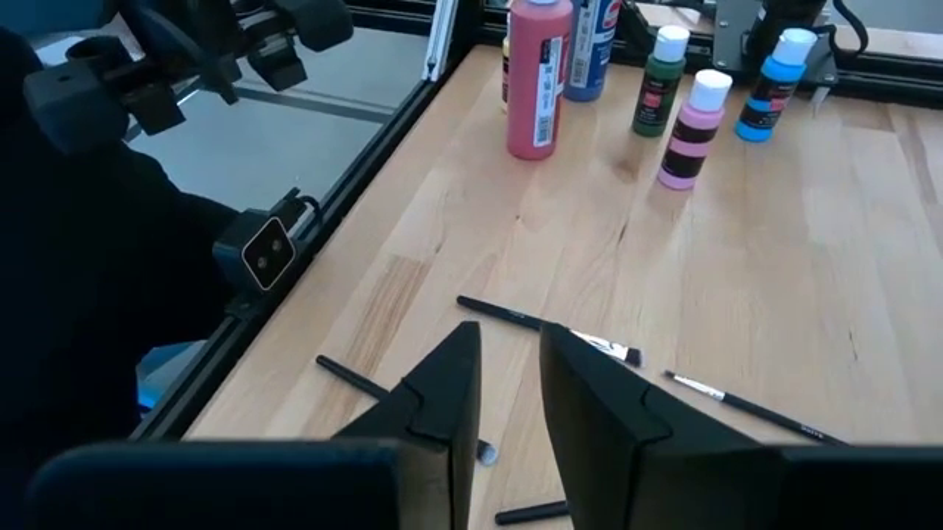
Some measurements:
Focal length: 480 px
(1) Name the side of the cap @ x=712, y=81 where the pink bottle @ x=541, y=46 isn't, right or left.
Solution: right
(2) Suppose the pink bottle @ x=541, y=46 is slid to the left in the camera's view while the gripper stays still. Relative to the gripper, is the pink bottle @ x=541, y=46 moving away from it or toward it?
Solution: toward it
